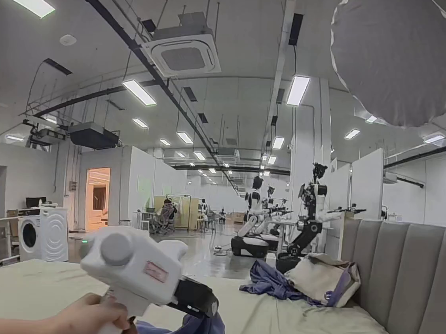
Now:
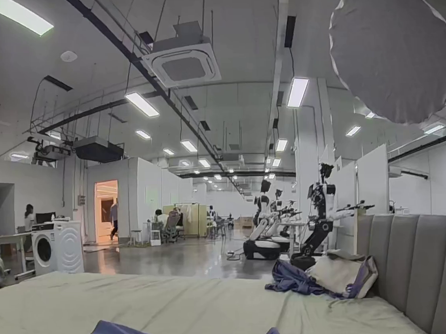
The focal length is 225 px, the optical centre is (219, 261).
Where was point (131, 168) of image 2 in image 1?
[125, 156]
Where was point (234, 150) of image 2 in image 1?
[230, 145]
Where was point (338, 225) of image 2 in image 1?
[328, 227]
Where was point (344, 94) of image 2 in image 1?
[346, 96]
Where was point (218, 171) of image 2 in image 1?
[213, 165]
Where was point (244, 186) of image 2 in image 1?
[238, 181]
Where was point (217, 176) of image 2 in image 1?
[212, 170]
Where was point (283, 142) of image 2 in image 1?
[280, 140]
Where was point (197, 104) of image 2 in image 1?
[196, 95]
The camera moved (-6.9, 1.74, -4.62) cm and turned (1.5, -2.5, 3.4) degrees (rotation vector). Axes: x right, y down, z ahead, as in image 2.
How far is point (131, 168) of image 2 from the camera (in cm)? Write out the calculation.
In image 1: (125, 156)
Lens distortion: too large to triangulate
Depth: about 668.3 cm
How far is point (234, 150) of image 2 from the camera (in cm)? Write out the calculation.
In image 1: (230, 145)
Lens distortion: too large to triangulate
Depth: about 790.4 cm
